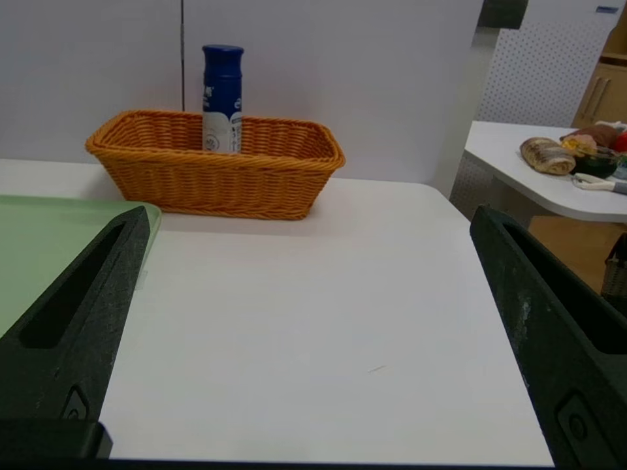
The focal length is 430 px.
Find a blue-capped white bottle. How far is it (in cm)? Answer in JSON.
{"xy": [223, 56], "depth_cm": 47.6}
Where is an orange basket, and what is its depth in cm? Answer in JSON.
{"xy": [260, 183], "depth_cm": 48.1}
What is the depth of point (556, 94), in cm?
137.2
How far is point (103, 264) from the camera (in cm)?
9.4
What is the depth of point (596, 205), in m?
0.674
